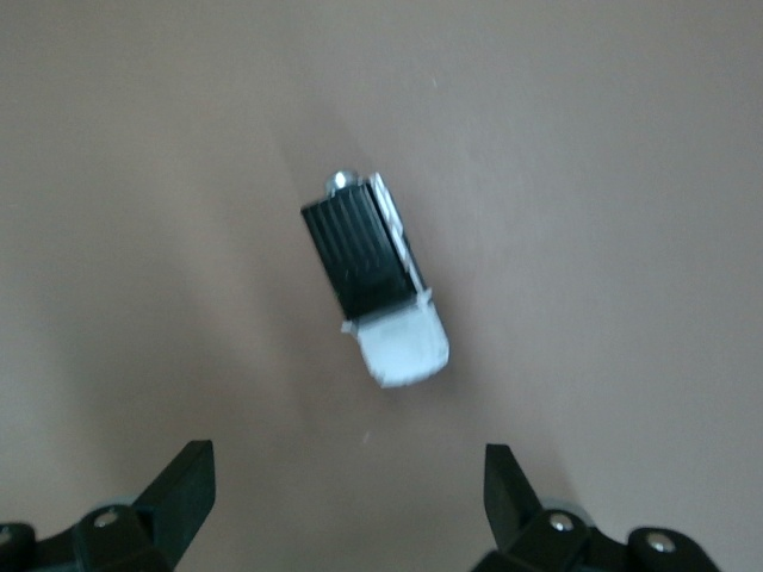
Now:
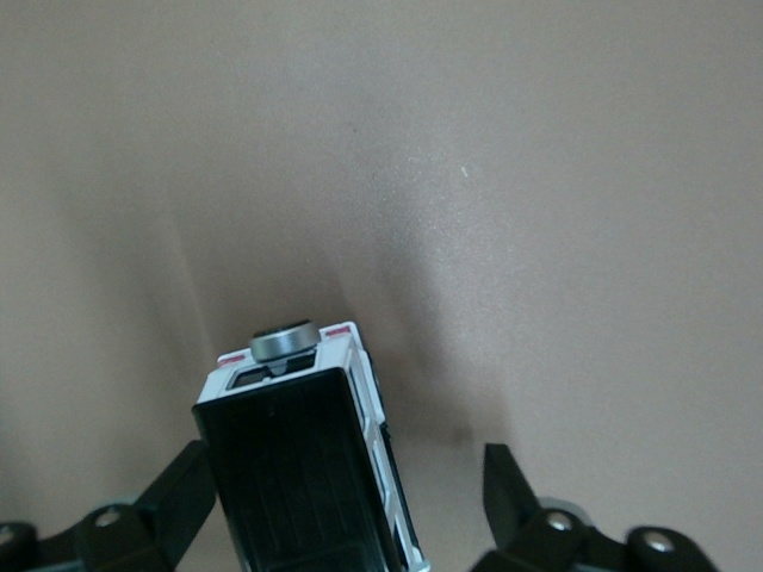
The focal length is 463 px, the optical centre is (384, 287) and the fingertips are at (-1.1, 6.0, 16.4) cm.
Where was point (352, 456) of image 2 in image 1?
[380, 222]
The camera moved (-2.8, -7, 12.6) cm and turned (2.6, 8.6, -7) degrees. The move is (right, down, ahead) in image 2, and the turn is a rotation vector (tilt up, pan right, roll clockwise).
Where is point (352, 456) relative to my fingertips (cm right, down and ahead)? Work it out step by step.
In image 1: (380, 222)
Lens distortion: small
With the camera's turn undone = (380, 222) rotated by (-2.6, -8.6, 7) degrees = (317, 238)
Parallax in y = 238 − 456 = -218 px
Pixels from centre = 238 − 287 = -49 px
Depth = (focal length × move down − pixels from centre × move ahead) ÷ parallax = (463 × (-7) − (-49) × 12.6) ÷ (-218) = (-3241 − (-617.4)) ÷ (-218) = -2623.6 ÷ (-218) = 12.0 cm
Right of the camera = (x − centre x) × depth ÷ focal length = (352 − 384) × 12.0 ÷ 463 = -0.8 cm
Down from the camera = (y − centre y) × depth ÷ focal length = (456 − 287) × 12.0 ÷ 463 = 4.4 cm
From the fingertips = (right, down, depth) − fingertips = (-0.8, 4.4, 12.0) − (-1.1, 6.0, 16.4) = (0.3, -1.6, -4.4) cm
Would closing now pinch that exact spot? no
